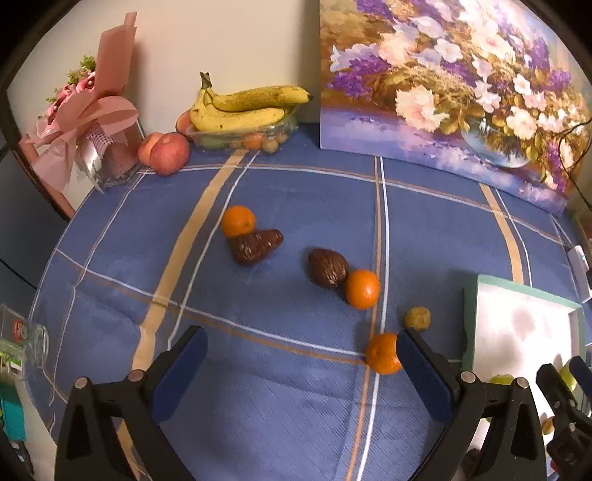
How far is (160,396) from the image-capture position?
0.188 ft

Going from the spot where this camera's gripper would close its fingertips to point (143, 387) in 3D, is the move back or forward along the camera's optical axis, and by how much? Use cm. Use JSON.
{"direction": "back", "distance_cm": 7.5}

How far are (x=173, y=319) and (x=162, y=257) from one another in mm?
85

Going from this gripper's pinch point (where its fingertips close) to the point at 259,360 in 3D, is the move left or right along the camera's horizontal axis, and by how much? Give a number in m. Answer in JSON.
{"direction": "left", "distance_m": 0.035}

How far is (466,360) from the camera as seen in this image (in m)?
0.154

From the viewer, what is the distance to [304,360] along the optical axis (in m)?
0.185

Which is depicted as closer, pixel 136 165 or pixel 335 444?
pixel 335 444

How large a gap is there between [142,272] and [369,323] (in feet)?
0.884

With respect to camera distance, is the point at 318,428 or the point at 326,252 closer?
the point at 318,428

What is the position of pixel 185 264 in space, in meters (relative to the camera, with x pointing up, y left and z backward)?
(-0.005, 0.131, -0.239)

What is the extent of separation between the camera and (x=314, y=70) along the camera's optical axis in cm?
29.8

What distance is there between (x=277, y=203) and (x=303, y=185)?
0.045 metres

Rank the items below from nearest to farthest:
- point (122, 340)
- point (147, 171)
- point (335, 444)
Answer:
point (335, 444) < point (122, 340) < point (147, 171)

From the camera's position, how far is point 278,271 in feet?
0.755

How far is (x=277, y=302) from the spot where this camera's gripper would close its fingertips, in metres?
0.086

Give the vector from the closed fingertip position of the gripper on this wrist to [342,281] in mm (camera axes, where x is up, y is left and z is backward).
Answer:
(16, -39, -72)

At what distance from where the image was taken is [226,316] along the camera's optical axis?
8.21 inches

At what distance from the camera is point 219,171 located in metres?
0.323

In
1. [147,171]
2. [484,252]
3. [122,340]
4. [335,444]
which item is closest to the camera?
[335,444]

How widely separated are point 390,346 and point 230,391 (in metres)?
0.143

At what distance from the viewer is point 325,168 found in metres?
0.308

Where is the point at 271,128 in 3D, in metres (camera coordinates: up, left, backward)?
(0.197, 0.042, -0.300)

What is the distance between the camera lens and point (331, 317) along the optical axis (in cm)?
20.4

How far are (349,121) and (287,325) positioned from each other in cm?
29.7

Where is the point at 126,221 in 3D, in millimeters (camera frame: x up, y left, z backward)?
(62, 281, -288)

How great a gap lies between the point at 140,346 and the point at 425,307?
0.303 metres

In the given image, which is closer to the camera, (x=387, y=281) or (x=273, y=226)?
(x=387, y=281)
